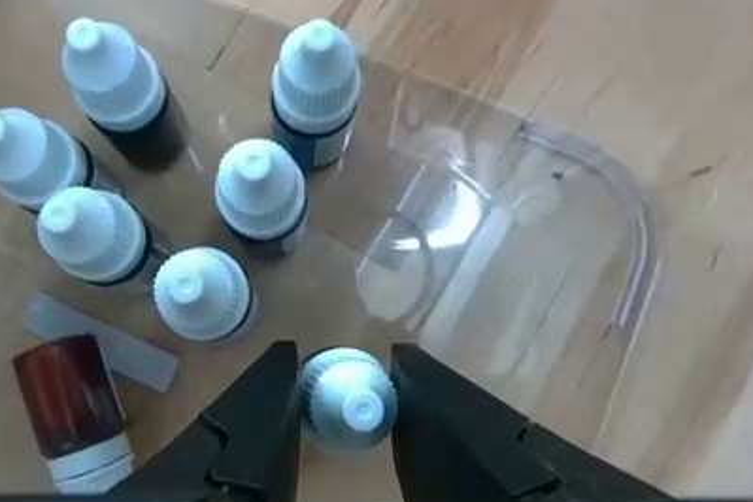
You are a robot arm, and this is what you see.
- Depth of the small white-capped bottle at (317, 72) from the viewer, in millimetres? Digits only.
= 114
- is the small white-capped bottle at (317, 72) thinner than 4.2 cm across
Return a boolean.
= true
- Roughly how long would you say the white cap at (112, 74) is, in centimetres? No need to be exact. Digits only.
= 2
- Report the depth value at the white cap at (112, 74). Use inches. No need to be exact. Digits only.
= 5
